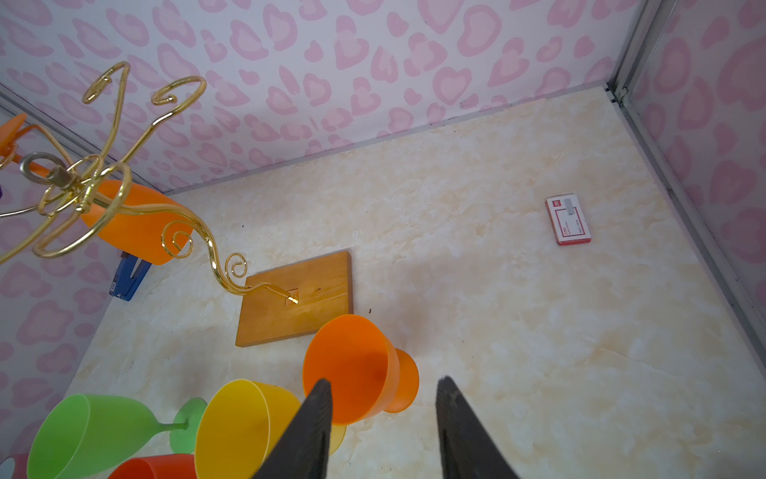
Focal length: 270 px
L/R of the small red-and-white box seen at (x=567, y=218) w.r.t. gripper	right
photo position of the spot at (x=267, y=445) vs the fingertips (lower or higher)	lower
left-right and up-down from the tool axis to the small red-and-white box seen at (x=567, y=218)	right by 0.267 m and down by 0.057 m
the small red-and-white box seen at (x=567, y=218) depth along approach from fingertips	0.298 m
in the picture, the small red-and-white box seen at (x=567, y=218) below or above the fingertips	above
